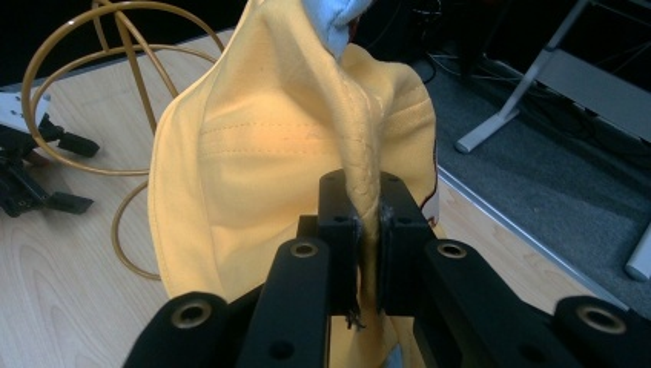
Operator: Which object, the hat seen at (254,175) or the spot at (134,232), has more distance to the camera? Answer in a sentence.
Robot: The farther one is the spot at (134,232).
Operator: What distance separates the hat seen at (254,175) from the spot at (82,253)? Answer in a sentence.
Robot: I get 34.0 centimetres.
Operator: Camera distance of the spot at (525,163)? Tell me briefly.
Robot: Roughly 147.3 centimetres from the viewpoint.
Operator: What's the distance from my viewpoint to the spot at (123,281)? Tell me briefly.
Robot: Looks like 35.7 centimetres.
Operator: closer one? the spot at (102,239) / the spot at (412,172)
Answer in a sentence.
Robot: The spot at (412,172) is closer.
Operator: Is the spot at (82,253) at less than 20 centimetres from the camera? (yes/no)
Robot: No.
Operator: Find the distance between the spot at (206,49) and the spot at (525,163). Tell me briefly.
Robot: About 140.9 centimetres apart.
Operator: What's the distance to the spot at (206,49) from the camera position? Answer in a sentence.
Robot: I'd say 64.2 centimetres.
